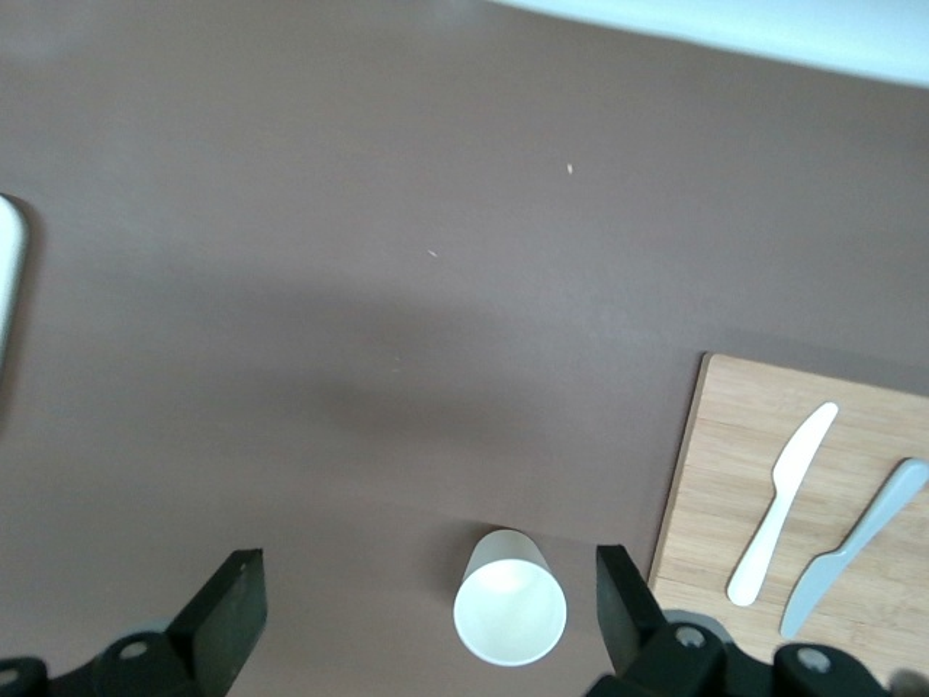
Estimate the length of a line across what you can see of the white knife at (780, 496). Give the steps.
Real span ≈ 16.8 cm
Edges: (734, 602), (820, 405)
Apparent span = sqrt((820 - 734)^2 + (602 - 405)^2) = 215 px
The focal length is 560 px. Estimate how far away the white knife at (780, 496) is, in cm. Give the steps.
Distance from the camera = focal length * real span / apparent span = 560 * 16.8 / 215 = 43.8 cm
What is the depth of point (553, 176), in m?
0.441
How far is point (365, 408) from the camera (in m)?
0.457
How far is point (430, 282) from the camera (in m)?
0.449
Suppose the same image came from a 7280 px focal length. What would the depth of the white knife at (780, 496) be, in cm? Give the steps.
Distance from the camera = focal length * real span / apparent span = 7280 * 16.8 / 215 = 568.9 cm
